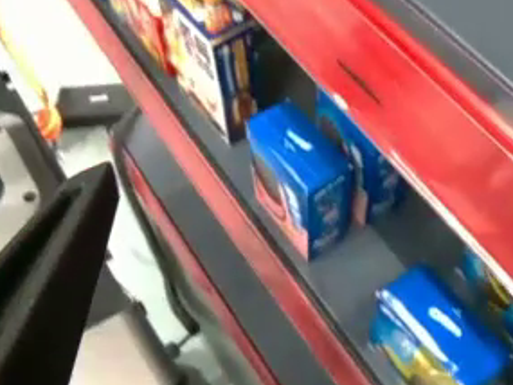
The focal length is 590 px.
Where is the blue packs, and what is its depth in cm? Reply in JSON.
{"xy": [306, 188], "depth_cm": 50.0}
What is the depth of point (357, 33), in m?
0.217
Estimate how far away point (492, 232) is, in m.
0.194
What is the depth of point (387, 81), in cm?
21.2
